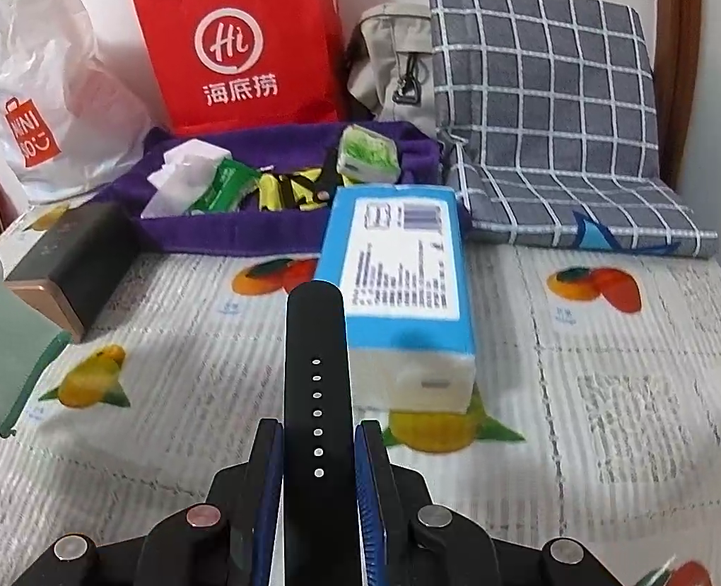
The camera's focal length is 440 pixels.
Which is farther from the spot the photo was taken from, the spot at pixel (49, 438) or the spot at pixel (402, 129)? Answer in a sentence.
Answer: Ranking the spot at pixel (49, 438) and the spot at pixel (402, 129) by depth, the farther comes out as the spot at pixel (402, 129).
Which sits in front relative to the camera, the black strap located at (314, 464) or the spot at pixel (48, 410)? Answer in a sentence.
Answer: Between the spot at pixel (48, 410) and the black strap located at (314, 464), the nearer to the camera turns out to be the black strap located at (314, 464).
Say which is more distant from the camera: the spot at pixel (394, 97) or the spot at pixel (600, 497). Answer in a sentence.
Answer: Between the spot at pixel (394, 97) and the spot at pixel (600, 497), the more distant from the lens is the spot at pixel (394, 97).
